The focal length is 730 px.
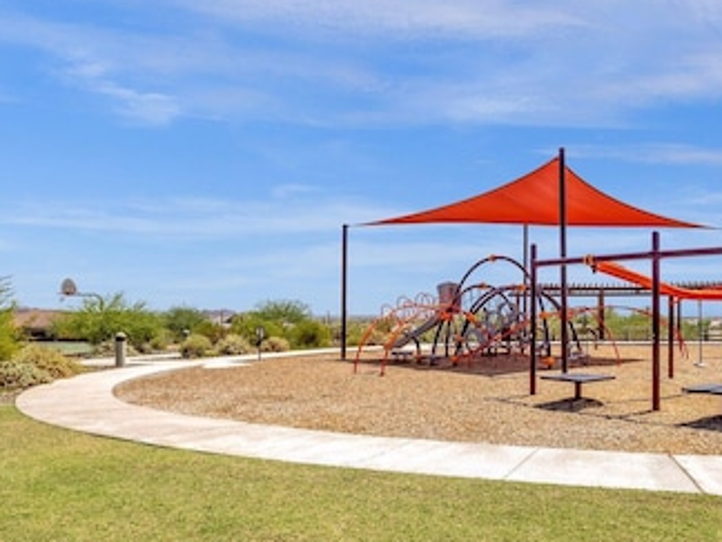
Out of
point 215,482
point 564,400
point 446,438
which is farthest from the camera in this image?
point 564,400

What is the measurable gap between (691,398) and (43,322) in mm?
36524

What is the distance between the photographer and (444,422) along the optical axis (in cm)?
972

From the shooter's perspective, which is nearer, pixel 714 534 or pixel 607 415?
pixel 714 534

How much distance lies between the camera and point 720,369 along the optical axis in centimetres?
1635

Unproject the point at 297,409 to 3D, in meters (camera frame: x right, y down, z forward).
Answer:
(-0.89, 2.12, 11.44)

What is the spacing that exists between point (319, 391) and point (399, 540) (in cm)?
886

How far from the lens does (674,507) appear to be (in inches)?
204

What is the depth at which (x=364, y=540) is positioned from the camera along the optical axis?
16.0 feet

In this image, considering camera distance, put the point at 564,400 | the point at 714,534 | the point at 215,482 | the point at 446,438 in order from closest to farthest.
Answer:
the point at 714,534 < the point at 215,482 < the point at 446,438 < the point at 564,400

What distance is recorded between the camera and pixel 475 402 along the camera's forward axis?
11.6m

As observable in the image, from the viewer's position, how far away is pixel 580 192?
20.0 m

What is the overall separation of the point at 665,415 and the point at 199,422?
253 inches

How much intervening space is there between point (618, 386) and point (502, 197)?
26.2 ft

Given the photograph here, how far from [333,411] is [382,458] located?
355 centimetres

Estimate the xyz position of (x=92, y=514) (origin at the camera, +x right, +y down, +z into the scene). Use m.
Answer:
(-1.96, 1.84, 5.92)

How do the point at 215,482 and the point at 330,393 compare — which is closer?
the point at 215,482

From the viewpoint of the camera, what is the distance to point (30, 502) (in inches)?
250

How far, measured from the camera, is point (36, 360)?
17470 mm

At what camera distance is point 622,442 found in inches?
318

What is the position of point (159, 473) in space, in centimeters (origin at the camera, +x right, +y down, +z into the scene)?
(-180, 189, 718)

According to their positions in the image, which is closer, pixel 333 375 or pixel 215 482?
pixel 215 482

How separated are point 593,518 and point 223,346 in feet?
69.3
